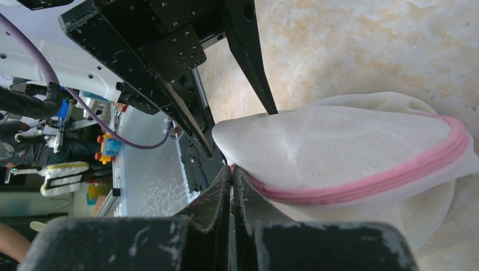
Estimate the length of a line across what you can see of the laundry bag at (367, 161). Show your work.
Actual size: about 18.3 cm
Opposite edges: (217, 124), (454, 183)
Size in pixels = sqrt((454 - 217)^2 + (183 - 124)^2) = 244 px
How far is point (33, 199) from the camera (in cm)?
430.7
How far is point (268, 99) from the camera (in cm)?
17.7
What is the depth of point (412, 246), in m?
0.197
